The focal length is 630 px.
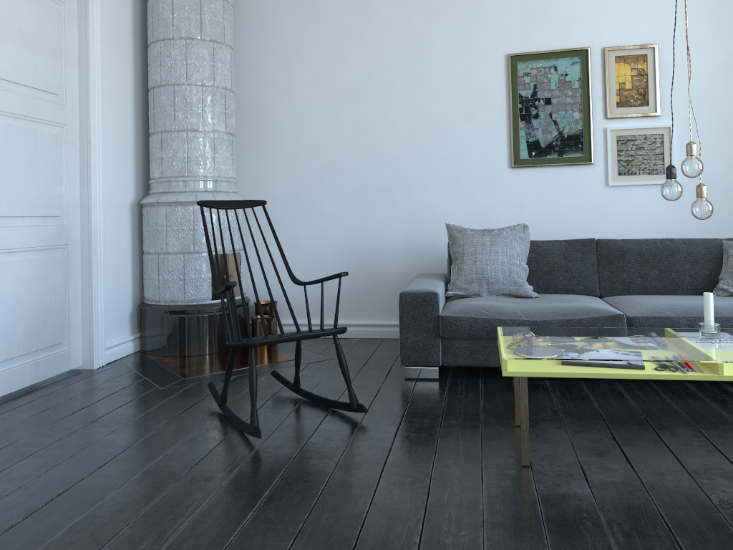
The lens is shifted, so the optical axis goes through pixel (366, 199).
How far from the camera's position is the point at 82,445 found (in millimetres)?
2551

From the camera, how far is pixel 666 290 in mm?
3868

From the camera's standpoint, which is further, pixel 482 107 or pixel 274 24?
pixel 274 24

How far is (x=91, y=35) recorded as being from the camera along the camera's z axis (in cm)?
392

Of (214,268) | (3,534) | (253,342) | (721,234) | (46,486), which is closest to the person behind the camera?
(3,534)

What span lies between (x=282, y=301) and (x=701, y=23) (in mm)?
3551

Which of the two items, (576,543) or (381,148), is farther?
(381,148)

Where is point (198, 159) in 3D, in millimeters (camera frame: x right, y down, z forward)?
(-1142, -275, 4287)

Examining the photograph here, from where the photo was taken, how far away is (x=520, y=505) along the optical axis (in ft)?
6.36

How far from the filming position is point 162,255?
13.9ft

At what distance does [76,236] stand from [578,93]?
3.44m

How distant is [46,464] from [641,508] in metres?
2.08

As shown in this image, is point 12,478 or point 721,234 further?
point 721,234

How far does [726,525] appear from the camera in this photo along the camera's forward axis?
1.79m

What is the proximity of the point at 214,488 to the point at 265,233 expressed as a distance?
279cm

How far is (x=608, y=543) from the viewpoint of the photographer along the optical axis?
1698 mm

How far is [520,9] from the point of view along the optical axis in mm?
4497

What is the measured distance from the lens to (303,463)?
7.59 ft

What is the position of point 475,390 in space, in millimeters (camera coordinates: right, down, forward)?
(555, 969, 3202)

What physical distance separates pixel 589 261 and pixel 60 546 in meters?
3.25

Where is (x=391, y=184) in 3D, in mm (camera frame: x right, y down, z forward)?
(182, -113, 4640)

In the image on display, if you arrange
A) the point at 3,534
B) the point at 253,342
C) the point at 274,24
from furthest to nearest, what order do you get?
the point at 274,24 → the point at 253,342 → the point at 3,534

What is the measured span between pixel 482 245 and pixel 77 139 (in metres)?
2.58
